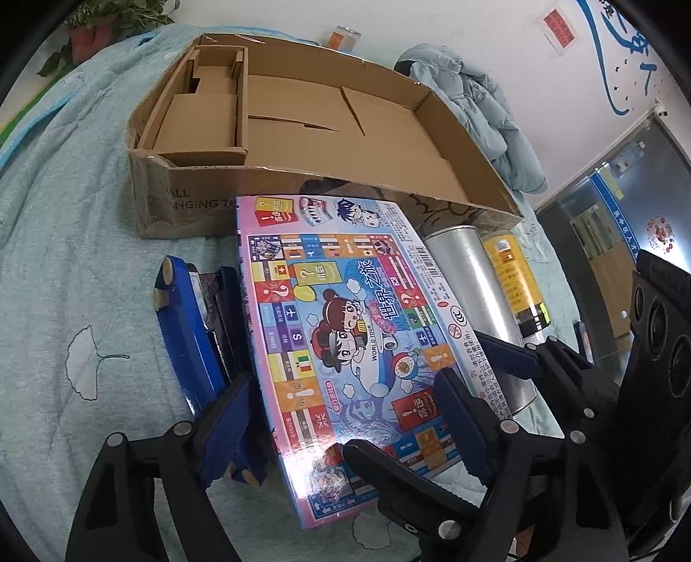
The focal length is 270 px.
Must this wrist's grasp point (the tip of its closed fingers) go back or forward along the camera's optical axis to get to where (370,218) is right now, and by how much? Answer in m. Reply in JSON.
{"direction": "forward", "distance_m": 0.053}

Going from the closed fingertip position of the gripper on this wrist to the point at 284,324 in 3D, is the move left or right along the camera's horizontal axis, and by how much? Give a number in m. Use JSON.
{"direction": "left", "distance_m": 0.028}

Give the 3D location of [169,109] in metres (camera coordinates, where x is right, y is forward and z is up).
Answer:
(-0.168, 0.163, 0.183)

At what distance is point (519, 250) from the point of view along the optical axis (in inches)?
9.66

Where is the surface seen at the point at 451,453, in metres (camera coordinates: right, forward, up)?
(0.053, 0.109, -0.076)

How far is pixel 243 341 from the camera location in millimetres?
157

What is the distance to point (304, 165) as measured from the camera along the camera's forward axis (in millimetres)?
261

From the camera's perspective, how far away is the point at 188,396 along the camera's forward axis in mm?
133

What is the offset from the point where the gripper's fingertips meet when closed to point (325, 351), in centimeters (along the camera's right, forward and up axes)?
(-0.9, -0.9, 1.1)

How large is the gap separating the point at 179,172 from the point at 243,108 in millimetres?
107

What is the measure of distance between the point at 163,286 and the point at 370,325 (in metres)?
0.131

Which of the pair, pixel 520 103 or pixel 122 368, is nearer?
pixel 122 368

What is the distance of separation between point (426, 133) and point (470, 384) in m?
0.498

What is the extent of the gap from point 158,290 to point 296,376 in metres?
0.117

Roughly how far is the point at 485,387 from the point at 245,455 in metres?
0.137

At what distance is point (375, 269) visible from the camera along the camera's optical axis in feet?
0.519

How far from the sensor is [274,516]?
134 mm

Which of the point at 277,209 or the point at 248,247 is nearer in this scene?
the point at 248,247

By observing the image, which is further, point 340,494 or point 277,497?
point 277,497

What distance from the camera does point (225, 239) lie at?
0.647 feet

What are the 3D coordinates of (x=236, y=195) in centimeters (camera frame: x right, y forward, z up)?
(-7.3, 15.7, 7.0)

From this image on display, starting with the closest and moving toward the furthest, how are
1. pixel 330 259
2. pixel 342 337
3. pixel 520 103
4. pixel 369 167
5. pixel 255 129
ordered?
pixel 342 337 → pixel 330 259 → pixel 255 129 → pixel 369 167 → pixel 520 103

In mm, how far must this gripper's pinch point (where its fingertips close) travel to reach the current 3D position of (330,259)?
62

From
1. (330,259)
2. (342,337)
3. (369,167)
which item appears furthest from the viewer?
(369,167)

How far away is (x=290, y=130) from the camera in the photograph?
0.915 ft

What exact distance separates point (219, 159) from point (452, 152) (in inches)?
16.29

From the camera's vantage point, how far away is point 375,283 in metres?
0.152
